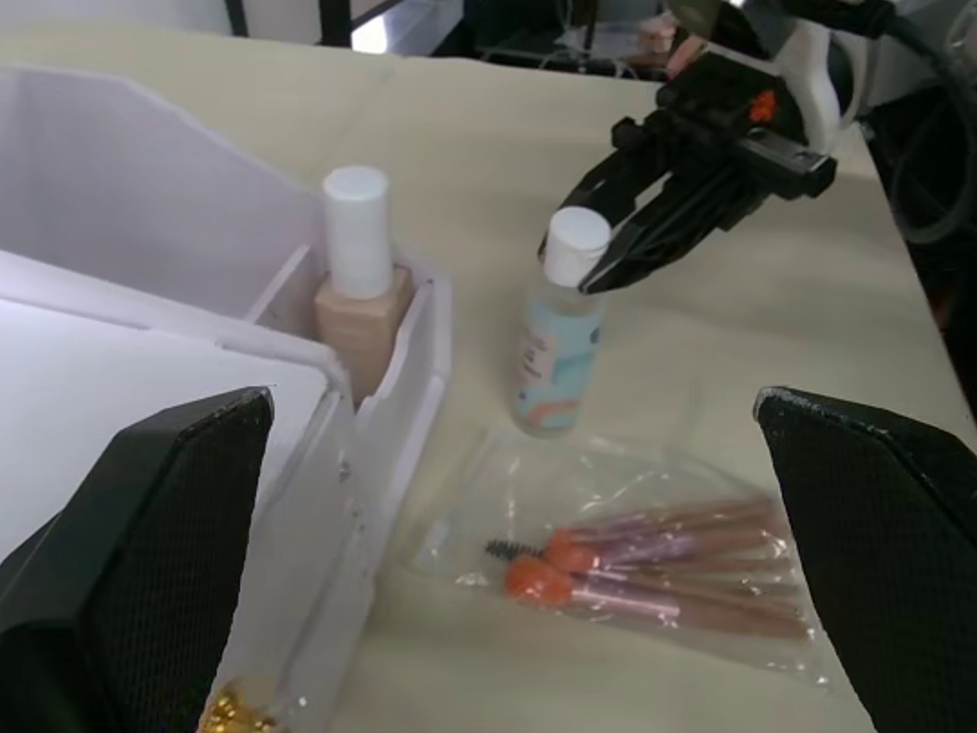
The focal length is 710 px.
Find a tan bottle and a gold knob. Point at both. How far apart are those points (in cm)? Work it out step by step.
Tan bottle: pixel (365, 293), depth ~ 26.3 cm
Gold knob: pixel (237, 719), depth ~ 14.2 cm
Offset in the image plane ~ 9.7 cm
Depth offset = 26.3 - 14.2 = 12.1 cm
Total distance = sqrt(offset in the image plane**2 + depth offset**2) = sqrt(9.7**2 + 12.1**2) = 15.5 cm
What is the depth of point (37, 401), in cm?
17.0
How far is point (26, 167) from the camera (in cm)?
28.5
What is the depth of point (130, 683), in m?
0.061
